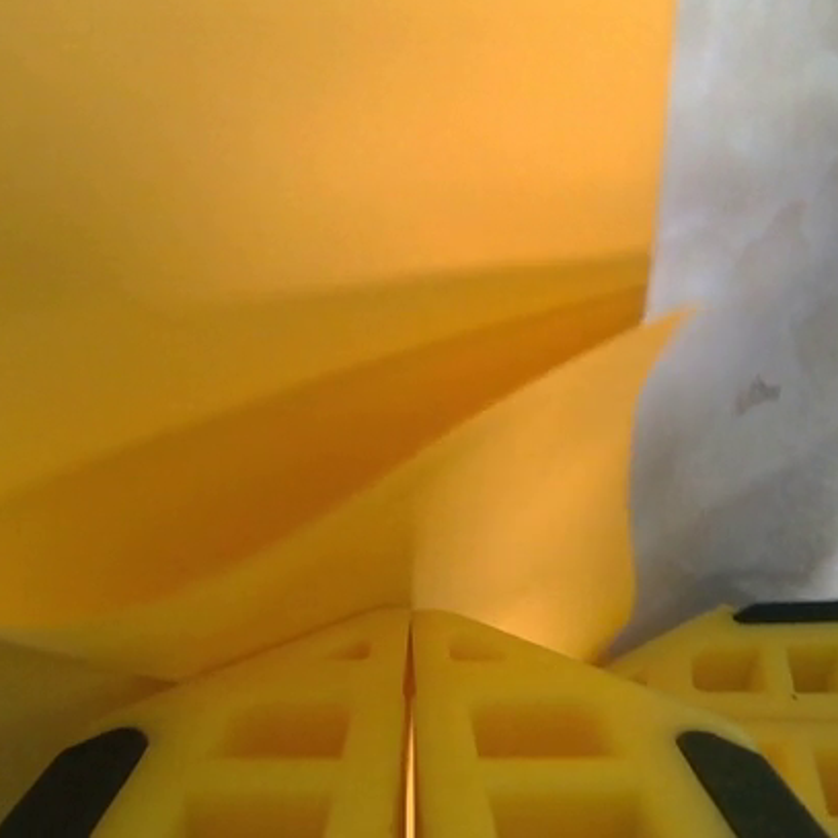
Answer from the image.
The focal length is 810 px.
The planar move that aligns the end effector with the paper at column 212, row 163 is 16 mm to the left and 58 mm up.
